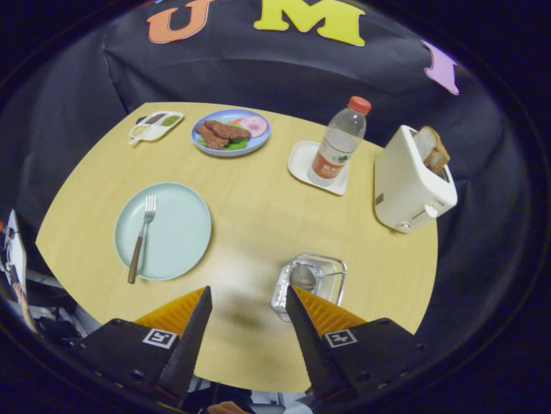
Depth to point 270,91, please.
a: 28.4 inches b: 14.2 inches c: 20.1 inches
c

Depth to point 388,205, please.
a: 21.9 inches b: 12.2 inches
b

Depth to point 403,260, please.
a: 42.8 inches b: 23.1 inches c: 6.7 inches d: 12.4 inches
d

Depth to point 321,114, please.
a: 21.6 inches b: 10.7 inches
a

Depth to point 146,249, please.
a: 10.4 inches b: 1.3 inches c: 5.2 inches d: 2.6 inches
a

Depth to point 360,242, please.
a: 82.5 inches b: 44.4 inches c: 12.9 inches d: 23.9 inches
c

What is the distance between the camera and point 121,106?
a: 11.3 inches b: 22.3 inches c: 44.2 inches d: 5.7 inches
b

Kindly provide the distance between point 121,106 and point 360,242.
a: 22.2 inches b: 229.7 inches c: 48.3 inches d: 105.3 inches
c

